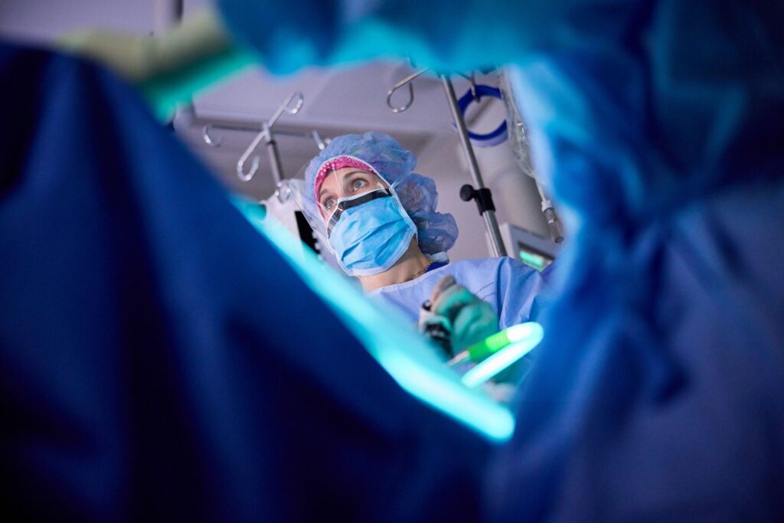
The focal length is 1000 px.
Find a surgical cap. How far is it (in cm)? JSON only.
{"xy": [396, 178], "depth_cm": 171.9}
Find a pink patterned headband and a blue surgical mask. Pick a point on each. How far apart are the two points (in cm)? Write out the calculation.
Pink patterned headband: at (336, 166), depth ≈ 171.1 cm
Blue surgical mask: at (370, 233), depth ≈ 164.7 cm
Difference in the image plane ≈ 13.0 cm
Depth difference = 171.1 - 164.7 = 6.4 cm
Total distance = sqrt(difference in the image plane^2 + depth difference^2) = sqrt(13.0^2 + 6.4^2) = 14.5 cm
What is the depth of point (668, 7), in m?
0.85
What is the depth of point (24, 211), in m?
0.81
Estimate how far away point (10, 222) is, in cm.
81.0
